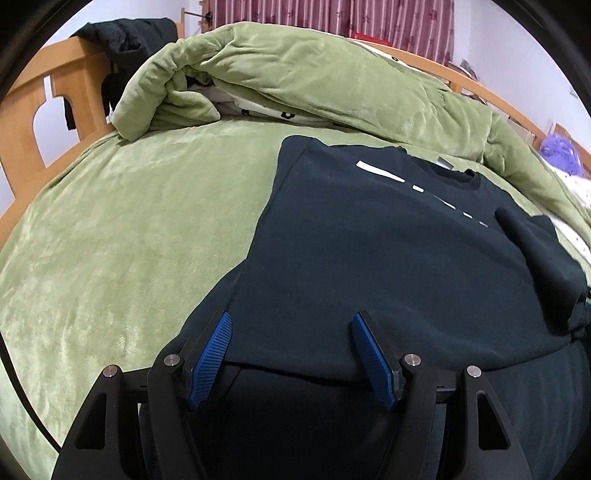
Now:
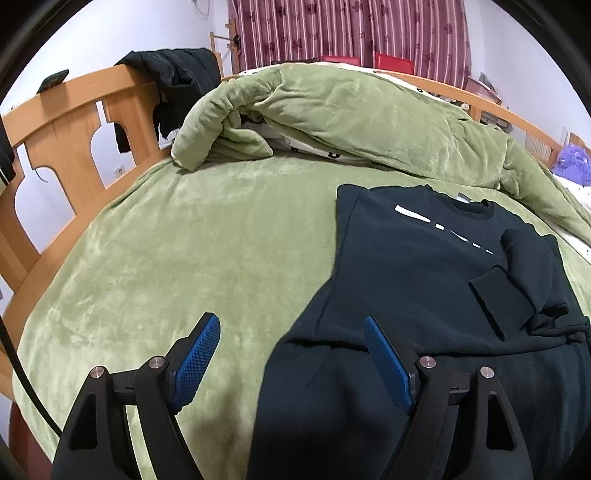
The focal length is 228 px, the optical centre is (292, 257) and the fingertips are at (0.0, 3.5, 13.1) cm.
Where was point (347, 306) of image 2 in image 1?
[265, 296]
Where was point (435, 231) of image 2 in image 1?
[411, 192]
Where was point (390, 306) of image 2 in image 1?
[340, 296]
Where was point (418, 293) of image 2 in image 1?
[388, 275]
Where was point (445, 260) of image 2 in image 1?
[427, 229]
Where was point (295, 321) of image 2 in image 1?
[188, 318]
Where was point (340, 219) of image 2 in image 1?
[277, 175]
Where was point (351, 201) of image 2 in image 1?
[295, 153]
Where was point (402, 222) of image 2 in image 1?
[364, 178]
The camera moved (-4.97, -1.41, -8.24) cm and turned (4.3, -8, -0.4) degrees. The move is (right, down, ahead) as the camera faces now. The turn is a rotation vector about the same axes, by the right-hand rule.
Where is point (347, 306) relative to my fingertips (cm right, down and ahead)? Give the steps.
Match in image 1: (265, 296)
Lens distortion: small
Without the rotation = (265, 296) rotated by (-4.3, 8, 0.4) degrees = (296, 313)
Disparity in x = 296 − 347 = -51 px
Pixels from centre = 296 − 292 = 4 px
Depth = (focal length × move right − pixels from centre × move ahead) / disparity = (228 × (-4.97) − 4 × (-8.24)) / (-51) = (-1133.16 − (-32.96)) / (-51) = -1100.2 / (-51) = 21.6 cm
Right of the camera ≈ 5.4 cm
Down from the camera ≈ 4.8 cm
From the fingertips = (right, down, depth) − fingertips = (5.4, 4.8, 21.6) − (0.0, 3.5, 13.1) = (5.4, 1.3, 8.5) cm
Between the fingers? no
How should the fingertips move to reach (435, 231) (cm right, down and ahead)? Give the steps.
Match in image 1: (411, 192)
Lens distortion: too large to triangulate
Estimated depth ≈ 27.5 cm
Right of the camera ≈ 20.3 cm
Down from the camera ≈ -3.7 cm
From the fingertips = (right, down, depth) − fingertips = (20.3, -3.7, 27.5) − (0.0, 3.5, 13.1) = (20.3, -7.2, 14.4) cm
Between the fingers? no
